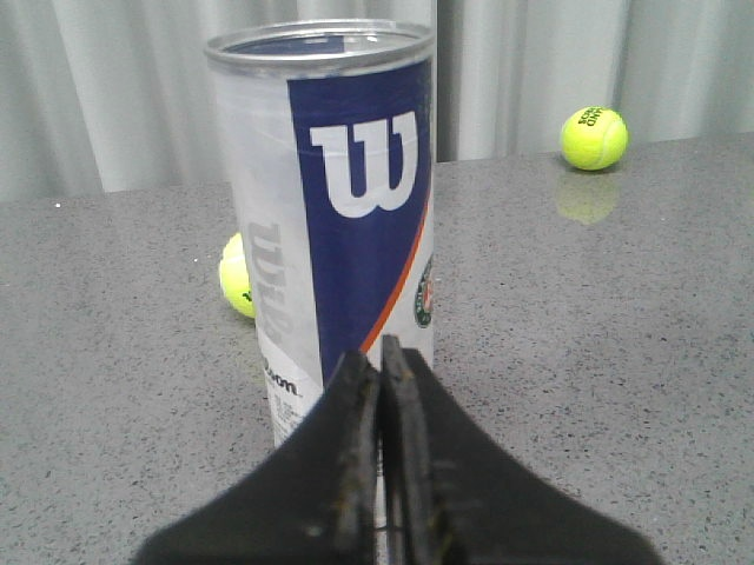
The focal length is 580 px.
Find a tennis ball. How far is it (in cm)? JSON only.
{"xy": [595, 134], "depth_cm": 59.3}
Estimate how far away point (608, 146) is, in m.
0.594
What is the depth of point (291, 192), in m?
0.181
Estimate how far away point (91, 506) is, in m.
0.284
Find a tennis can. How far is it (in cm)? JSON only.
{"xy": [323, 99], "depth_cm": 16.5}
